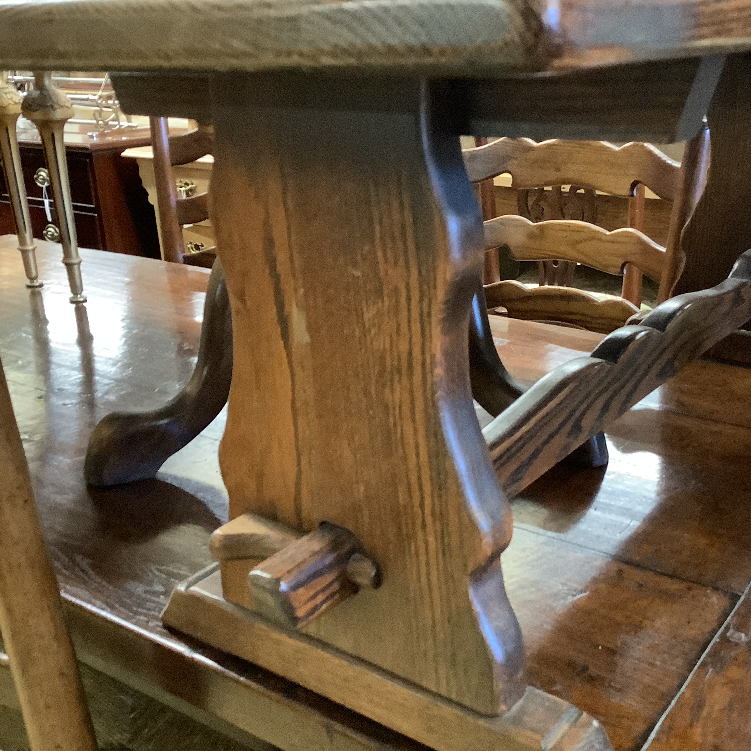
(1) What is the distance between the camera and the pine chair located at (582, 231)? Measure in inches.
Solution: 80.7 inches
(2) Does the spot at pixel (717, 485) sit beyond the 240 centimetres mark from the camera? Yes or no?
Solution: No
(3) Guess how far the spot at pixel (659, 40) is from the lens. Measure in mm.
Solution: 914 millimetres
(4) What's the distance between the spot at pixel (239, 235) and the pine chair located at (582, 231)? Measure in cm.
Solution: 104.7 centimetres
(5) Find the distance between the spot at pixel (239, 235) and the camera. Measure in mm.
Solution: 1096 millimetres
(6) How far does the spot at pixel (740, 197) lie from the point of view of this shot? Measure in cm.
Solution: 166.1 centimetres
